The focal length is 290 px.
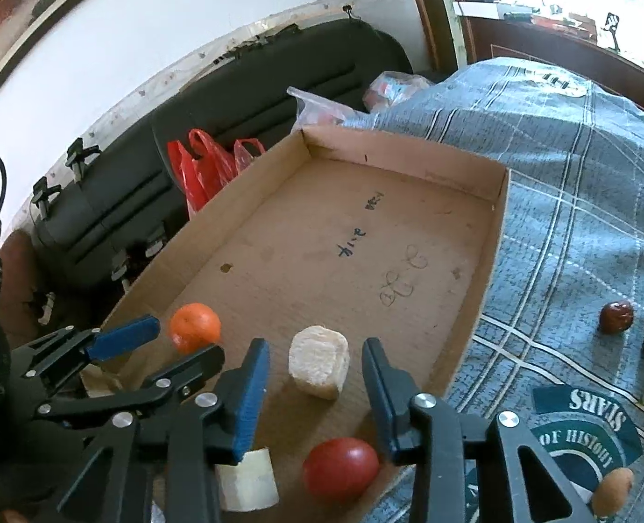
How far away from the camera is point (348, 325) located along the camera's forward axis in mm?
169

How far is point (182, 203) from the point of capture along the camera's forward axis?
93.3cm

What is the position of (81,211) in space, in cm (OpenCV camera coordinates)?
(-95.2, -21.6, 84.0)

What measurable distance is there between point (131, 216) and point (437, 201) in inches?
42.52

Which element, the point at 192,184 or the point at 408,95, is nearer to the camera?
the point at 408,95

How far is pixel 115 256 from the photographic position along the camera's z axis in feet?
2.961

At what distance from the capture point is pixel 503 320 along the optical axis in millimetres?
145

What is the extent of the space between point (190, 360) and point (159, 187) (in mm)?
997

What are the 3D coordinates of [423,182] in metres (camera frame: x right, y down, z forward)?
(0.087, -0.068, 0.231)

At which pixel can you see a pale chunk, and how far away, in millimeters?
[318, 360], 131 millimeters

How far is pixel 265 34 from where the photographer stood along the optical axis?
92.2cm

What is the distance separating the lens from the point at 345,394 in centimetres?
14.4

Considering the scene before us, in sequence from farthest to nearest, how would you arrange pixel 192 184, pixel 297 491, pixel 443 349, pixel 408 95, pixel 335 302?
1. pixel 192 184
2. pixel 408 95
3. pixel 335 302
4. pixel 443 349
5. pixel 297 491

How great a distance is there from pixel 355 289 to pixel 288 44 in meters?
1.094

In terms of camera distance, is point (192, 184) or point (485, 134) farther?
point (192, 184)

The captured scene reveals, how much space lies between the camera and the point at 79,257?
2.950 feet

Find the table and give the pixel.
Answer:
(574, 177)

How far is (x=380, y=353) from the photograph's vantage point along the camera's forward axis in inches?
4.22

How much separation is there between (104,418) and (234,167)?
922 millimetres
